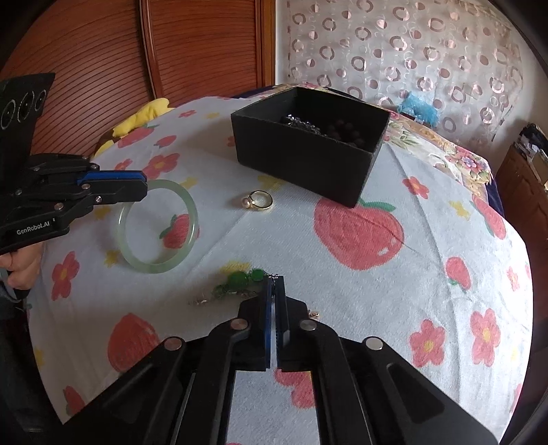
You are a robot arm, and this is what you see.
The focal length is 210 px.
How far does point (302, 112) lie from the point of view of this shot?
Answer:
about 0.247 m
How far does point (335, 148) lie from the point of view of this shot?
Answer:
about 0.139 m
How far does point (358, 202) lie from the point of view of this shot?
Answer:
about 0.177 m
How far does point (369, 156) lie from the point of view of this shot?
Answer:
about 0.127 m
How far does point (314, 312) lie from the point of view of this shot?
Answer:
about 0.121 m
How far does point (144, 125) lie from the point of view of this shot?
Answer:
about 0.317 m
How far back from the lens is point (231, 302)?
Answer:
about 0.126 m
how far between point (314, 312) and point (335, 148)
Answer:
about 0.112 m
